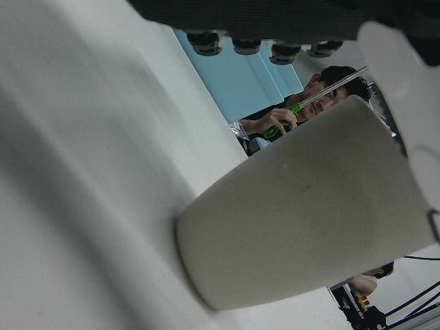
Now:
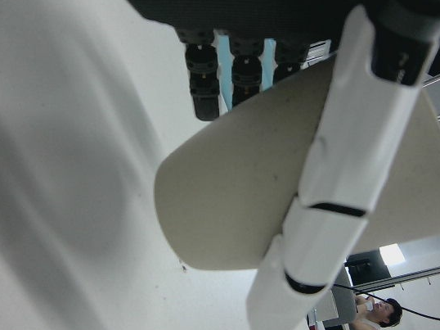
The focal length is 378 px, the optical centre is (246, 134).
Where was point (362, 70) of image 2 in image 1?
moved
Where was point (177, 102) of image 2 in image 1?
[186, 112]
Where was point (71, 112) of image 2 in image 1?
[127, 147]
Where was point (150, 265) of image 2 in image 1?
hidden
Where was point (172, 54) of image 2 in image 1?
[167, 64]
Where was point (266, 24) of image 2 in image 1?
on the gripper
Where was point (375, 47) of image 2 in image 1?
on the gripper
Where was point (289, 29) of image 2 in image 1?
on the gripper
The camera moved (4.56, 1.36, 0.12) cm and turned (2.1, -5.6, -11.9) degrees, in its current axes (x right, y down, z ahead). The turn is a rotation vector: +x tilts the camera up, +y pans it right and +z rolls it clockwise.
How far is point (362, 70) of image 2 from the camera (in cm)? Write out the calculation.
In image 1: it moved, so can't triangulate
Depth ≈ 7.3 cm
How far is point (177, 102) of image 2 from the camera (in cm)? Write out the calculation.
In image 1: (186, 112)
Lens distortion: small
Without the rotation = (186, 112) rotated by (-2.1, 5.6, 11.9) degrees = (228, 118)
Parallax in x = 228 − 177 = 51 px
Pixels from centre = 228 − 246 = -18 px
Depth = (focal length × move right − pixels from centre × move ahead) ÷ parallax = (378 × 4.56 − (-18) × 0.12) ÷ 51 = (1723.68 − (-2.16)) ÷ 51 = 1725.84 ÷ 51 = 33.8 cm
